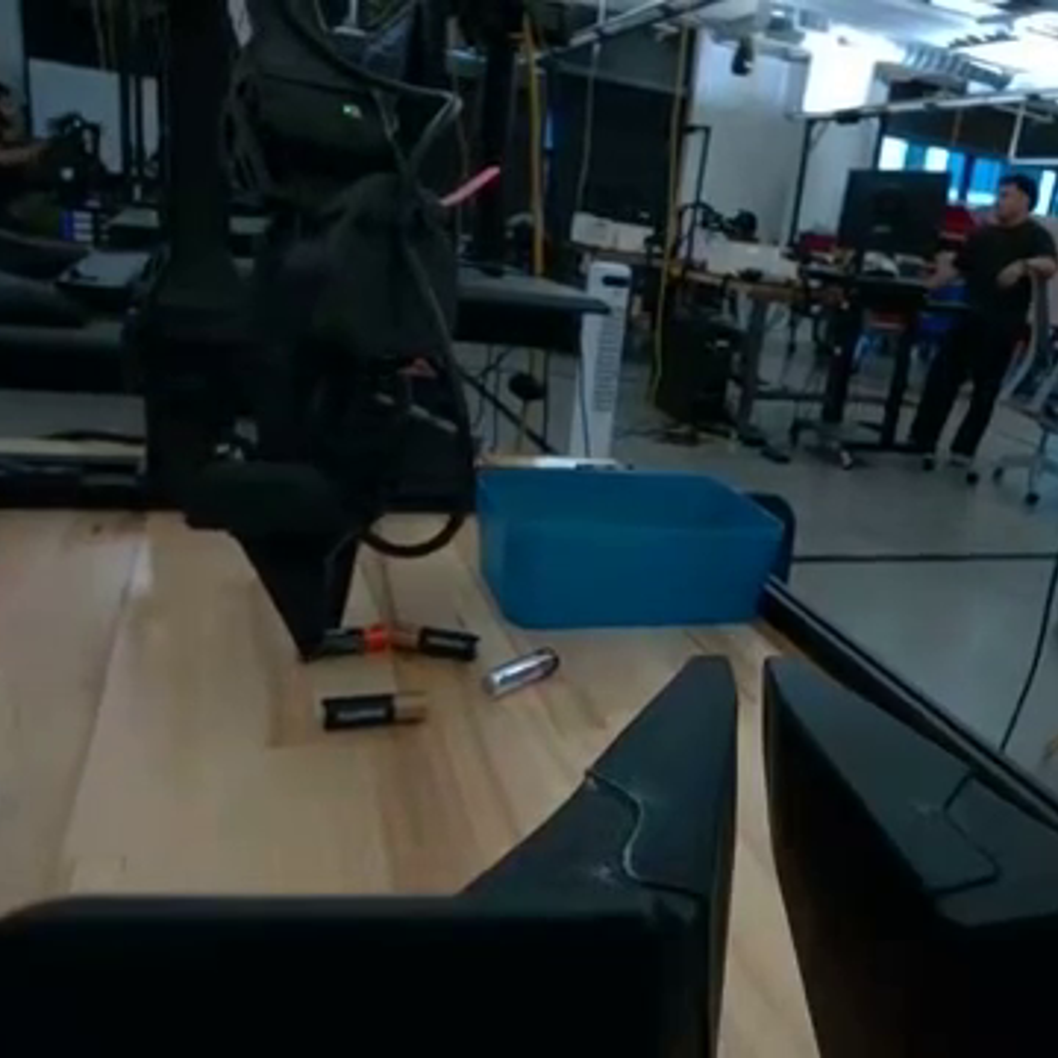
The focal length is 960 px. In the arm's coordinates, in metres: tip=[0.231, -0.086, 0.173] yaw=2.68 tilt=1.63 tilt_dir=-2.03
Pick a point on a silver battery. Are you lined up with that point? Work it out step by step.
Silver battery: at (533, 665)
Where the gripper would land if lowered straight down: below the image
Offset right in the image ≈ -0.052 m
Offset up in the image ≈ 0.371 m
Image right, in the arm's axes = (cos(yaw), sin(yaw)) = (cos(2.68), sin(2.68)) = (-0.895, 0.445)
Image up, in the arm's axes = (-sin(yaw), cos(yaw)) = (-0.445, -0.895)
Move = offset right × image right + offset up × image up = -0.052 × (-0.895, 0.445) + 0.371 × (-0.445, -0.895) = (-0.119, -0.355) m
Goal = tip + move = (0.231, -0.086) + (-0.119, -0.355) = (0.112, -0.441) m
Length of the move = √((-0.119)² + (-0.355)²) = 0.374 m
Lined up (within 0.02 m)? 0.374 ≥ 0.02, so no
